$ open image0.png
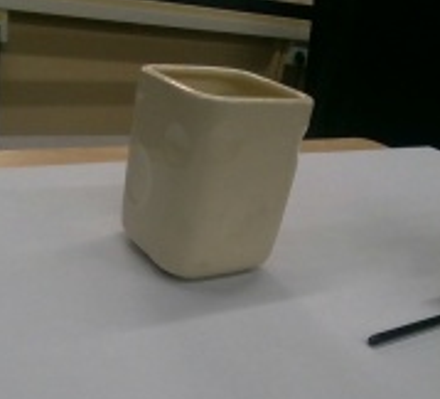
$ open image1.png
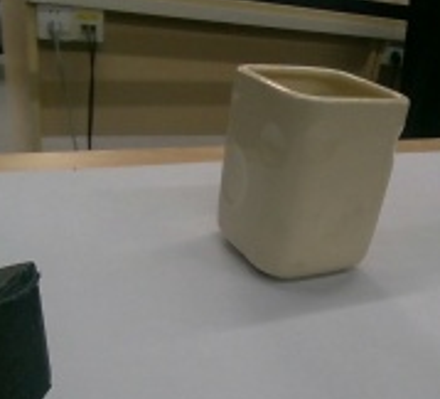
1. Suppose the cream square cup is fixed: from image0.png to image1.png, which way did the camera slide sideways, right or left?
Left.
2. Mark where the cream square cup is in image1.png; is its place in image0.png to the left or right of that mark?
Left.
